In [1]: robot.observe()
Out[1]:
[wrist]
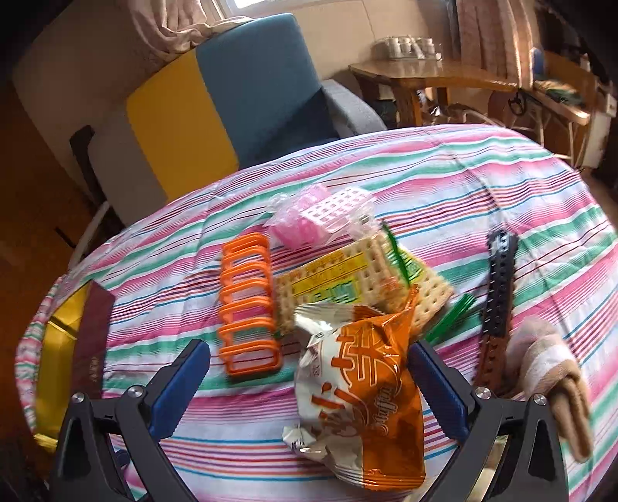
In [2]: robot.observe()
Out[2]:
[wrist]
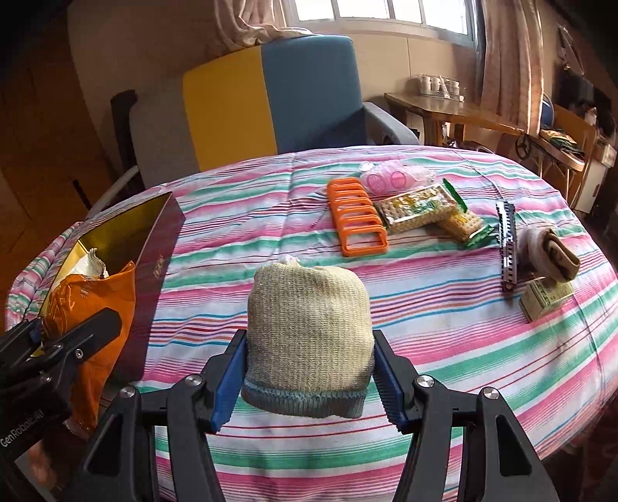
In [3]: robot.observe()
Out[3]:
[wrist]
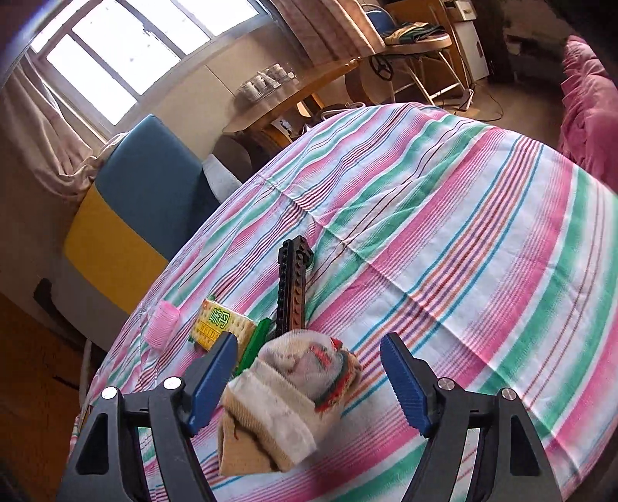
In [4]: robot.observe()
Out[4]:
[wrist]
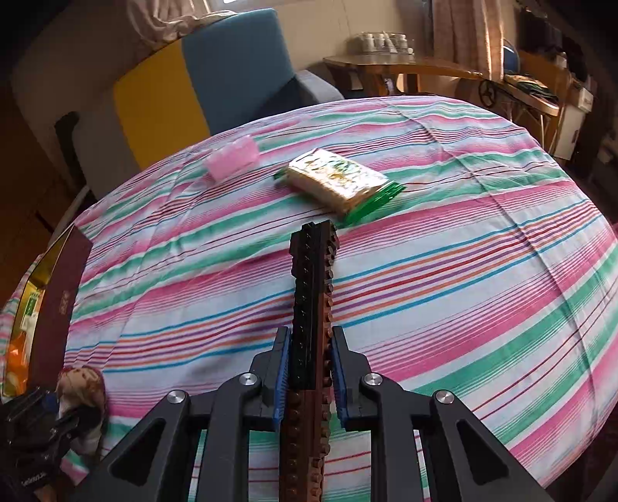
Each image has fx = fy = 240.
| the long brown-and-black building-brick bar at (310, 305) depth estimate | 11.9 centimeters |
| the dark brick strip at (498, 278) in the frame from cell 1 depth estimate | 13.2 centimeters |
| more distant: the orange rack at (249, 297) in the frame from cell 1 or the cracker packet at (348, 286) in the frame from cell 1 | The orange rack |
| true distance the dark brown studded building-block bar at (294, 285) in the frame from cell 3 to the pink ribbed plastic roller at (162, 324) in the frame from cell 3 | 21.4 centimeters |
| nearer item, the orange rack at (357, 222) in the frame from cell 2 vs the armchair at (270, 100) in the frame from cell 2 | The orange rack |
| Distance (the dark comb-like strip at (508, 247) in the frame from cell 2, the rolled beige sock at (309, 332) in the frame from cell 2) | 24.6 centimeters |
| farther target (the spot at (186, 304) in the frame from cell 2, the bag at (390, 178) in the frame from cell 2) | The bag at (390, 178) in the frame from cell 2 |
